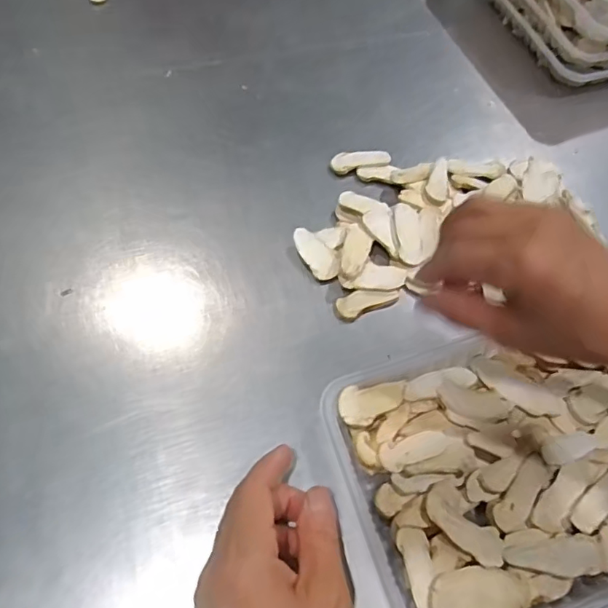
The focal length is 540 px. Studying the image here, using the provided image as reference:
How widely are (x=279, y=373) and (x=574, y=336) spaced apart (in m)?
0.191

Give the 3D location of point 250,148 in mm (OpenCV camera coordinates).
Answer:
(-44, -131, 451)

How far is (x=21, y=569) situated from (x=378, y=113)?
42.3 centimetres

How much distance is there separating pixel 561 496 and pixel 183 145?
0.381 m

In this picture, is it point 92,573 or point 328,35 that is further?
point 328,35

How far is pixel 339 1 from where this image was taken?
1.833 feet

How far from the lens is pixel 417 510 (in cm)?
31.3

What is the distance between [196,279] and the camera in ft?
1.301

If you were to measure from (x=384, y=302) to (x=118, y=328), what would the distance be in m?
0.184

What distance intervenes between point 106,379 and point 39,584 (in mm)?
116

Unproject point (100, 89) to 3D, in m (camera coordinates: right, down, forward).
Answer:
(-0.182, -0.194, 0.489)

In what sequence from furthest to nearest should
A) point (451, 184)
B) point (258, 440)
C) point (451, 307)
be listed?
point (451, 184)
point (258, 440)
point (451, 307)

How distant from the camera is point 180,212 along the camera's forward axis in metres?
0.422

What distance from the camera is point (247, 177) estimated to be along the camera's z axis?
0.435 metres

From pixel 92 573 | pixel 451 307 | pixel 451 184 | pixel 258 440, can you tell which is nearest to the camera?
pixel 451 307

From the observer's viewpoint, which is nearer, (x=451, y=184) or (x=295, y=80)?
(x=451, y=184)

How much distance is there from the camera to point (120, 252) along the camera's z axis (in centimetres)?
40.5

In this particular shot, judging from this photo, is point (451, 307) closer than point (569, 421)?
Yes

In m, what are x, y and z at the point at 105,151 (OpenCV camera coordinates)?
(-0.163, -0.127, 0.454)

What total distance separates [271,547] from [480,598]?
0.387ft

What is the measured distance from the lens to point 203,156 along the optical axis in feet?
1.476

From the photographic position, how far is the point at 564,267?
247 mm

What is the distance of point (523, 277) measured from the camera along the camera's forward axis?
250 mm
